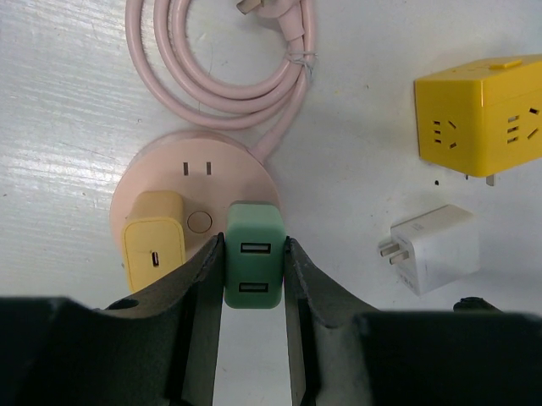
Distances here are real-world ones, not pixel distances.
Say how far the spot at (x=399, y=264) is from the spot at (x=150, y=171). -> 205 millimetres
Camera distance of the spot at (x=150, y=171)? -> 181 millimetres
What's the distance to the spot at (x=399, y=264) from the camera position? -> 272 millimetres
